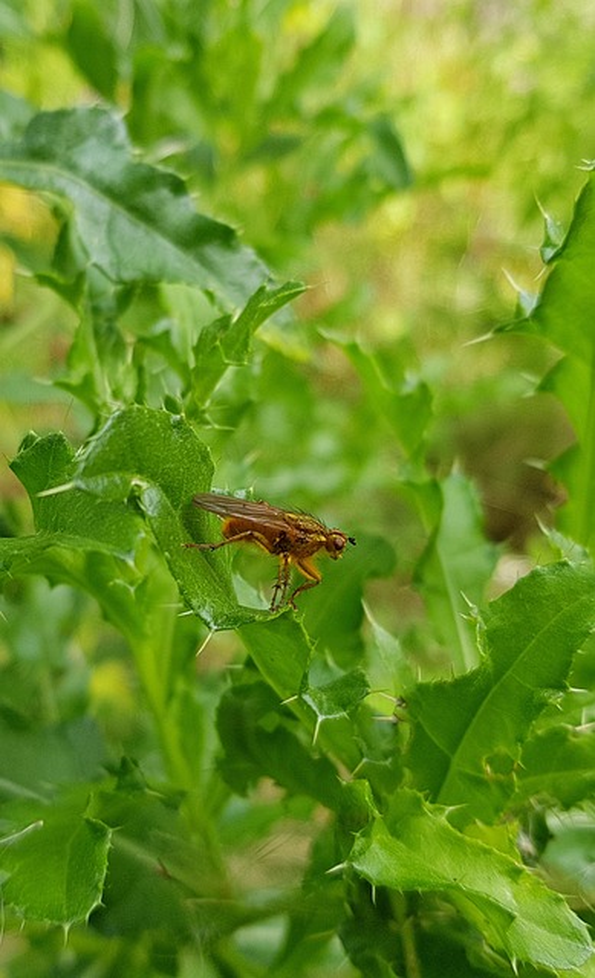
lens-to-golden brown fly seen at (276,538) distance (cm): 10.2
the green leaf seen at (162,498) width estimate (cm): 0.6
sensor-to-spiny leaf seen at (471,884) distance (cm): 8.6
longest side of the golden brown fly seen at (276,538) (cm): 1.0
